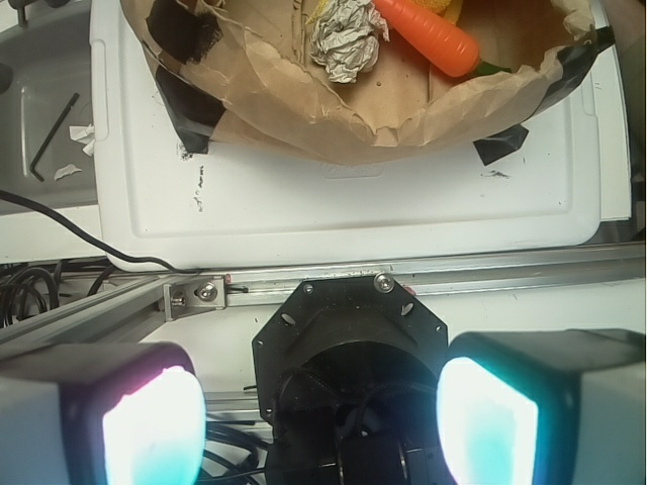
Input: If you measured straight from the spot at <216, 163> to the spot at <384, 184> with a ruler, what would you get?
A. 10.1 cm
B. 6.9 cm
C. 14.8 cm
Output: C
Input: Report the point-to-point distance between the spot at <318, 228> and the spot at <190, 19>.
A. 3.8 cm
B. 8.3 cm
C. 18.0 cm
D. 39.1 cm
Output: C
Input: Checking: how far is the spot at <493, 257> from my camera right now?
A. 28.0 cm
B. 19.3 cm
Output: A
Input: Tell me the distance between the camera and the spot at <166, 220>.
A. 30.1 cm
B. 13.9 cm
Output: A
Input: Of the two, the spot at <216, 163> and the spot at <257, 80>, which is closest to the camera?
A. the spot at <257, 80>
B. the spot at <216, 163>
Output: A
